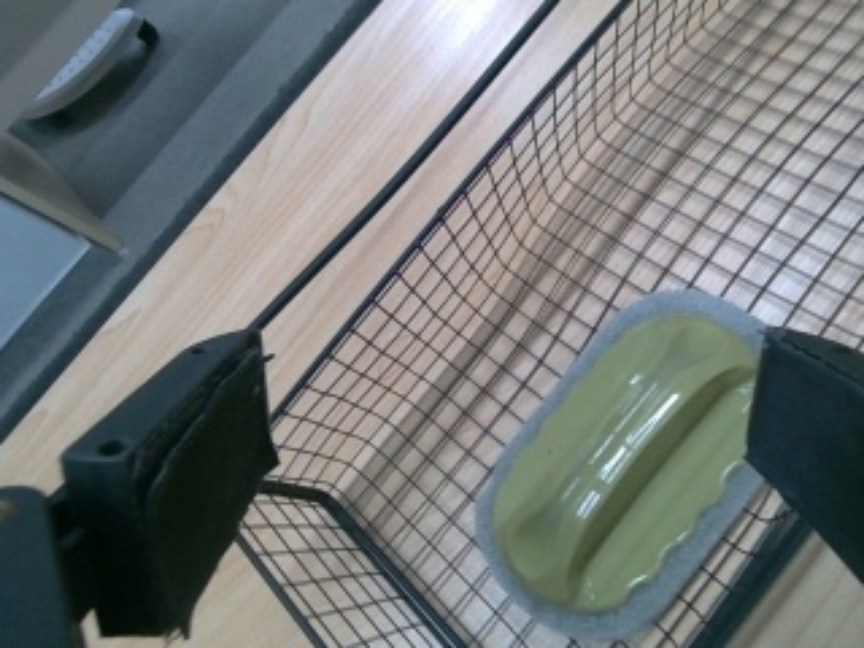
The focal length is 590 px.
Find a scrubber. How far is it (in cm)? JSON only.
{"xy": [622, 487], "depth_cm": 19.1}
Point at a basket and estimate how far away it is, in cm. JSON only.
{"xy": [757, 155], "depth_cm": 25.7}
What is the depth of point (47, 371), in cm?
124.6
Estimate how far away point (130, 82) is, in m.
1.515
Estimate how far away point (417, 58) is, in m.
0.355
